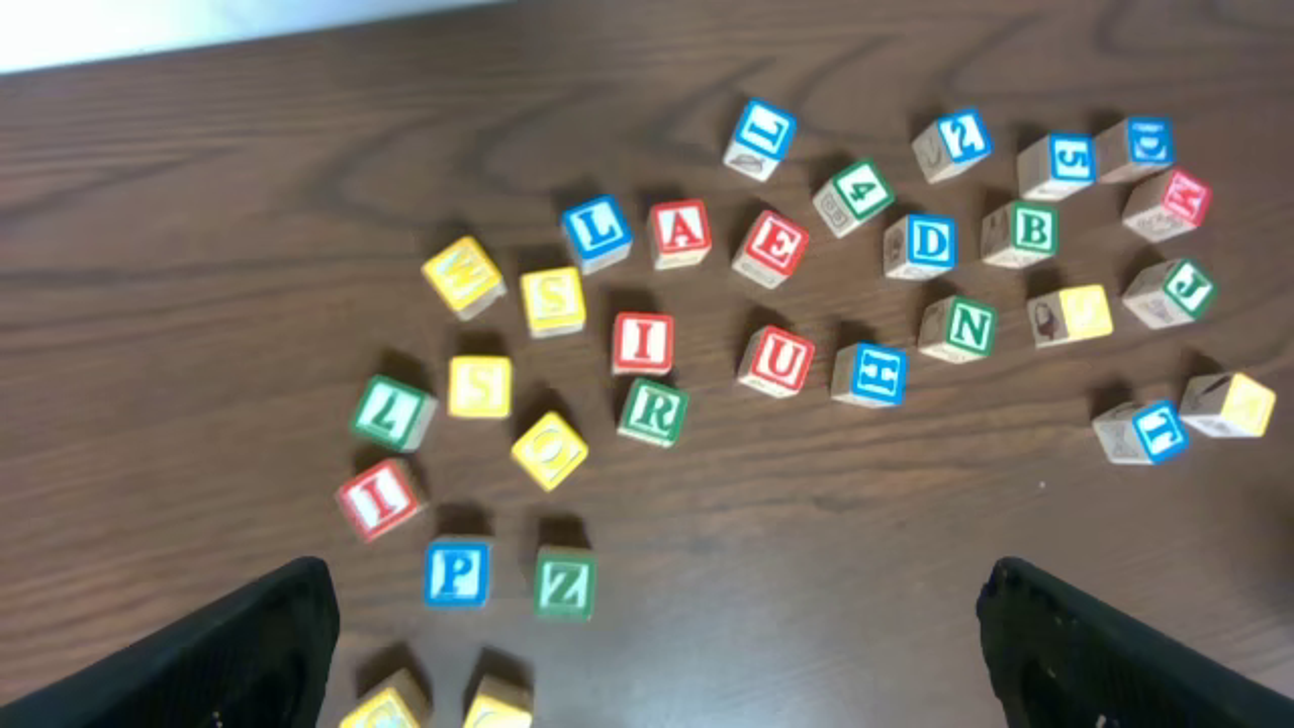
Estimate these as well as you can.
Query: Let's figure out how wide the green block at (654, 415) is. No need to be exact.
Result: approximately 3cm
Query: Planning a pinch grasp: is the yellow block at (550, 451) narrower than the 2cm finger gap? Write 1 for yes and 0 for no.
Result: 0
